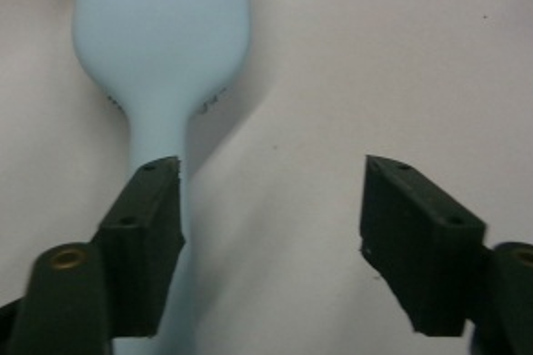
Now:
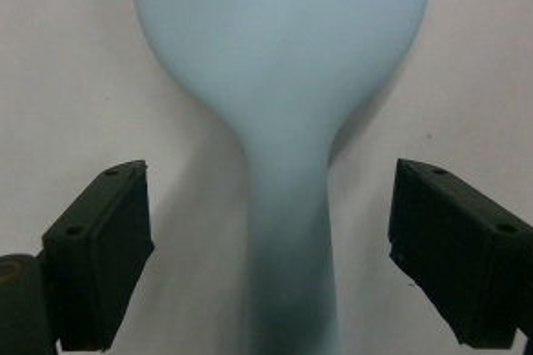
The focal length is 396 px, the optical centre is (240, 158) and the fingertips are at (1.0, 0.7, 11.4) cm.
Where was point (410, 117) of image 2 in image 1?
[257, 133]
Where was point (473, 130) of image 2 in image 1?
[307, 145]
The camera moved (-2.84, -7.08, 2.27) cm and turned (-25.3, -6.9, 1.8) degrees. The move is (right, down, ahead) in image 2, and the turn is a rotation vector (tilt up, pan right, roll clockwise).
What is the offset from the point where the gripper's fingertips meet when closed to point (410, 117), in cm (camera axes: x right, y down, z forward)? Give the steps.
In image 1: (257, 133)
Lens distortion: small
Corrected for the turn = (257, 133) rotated by (25.3, 6.9, -1.8) degrees = (308, -64)
Parallax in y = -64 − 117 = -181 px
Pixels from centre = -64 − 158 = -222 px
Depth = (focal length × move down − pixels from centre × move ahead) / parallax = (396 × (-7.08) − (-222) × 2.27) / (-181) = (-2803.68 − (-503.94)) / (-181) = -2299.74 / (-181) = 12.7 cm
Right of the camera = (x − centre x) × depth / focal length = (410 − 240) × 12.7 / 396 = 5.5 cm
Down from the camera = (y − centre y) × depth / focal length = (117 − 158) × 12.7 / 396 = -1.3 cm
Offset = (right, down, depth) − fingertips = (5.5, -1.3, 12.7) − (1.0, 0.7, 11.4) = (4.5, -2.0, 1.3) cm
Between the fingers? no
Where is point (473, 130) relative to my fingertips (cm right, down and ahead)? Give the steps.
In image 1: (307, 145)
Lens distortion: small
Corrected for the turn = (307, 145) rotated by (25.3, 6.9, -1.8) degrees = (367, -53)
Parallax in y = -53 − 130 = -183 px
Pixels from centre = -53 − 158 = -211 px
Depth = (focal length × move down − pixels from centre × move ahead) / parallax = (396 × (-7.08) − (-211) × 2.27) / (-183) = (-2803.68 − (-478.97)) / (-183) = -2324.71 / (-183) = 12.7 cm
Right of the camera = (x − centre x) × depth / focal length = (473 − 240) × 12.7 / 396 = 7.5 cm
Down from the camera = (y − centre y) × depth / focal length = (130 − 158) × 12.7 / 396 = -0.9 cm
Offset = (right, down, depth) − fingertips = (7.5, -0.9, 12.7) − (1.0, 0.7, 11.4) = (6.5, -1.6, 1.3) cm
Between the fingers? no
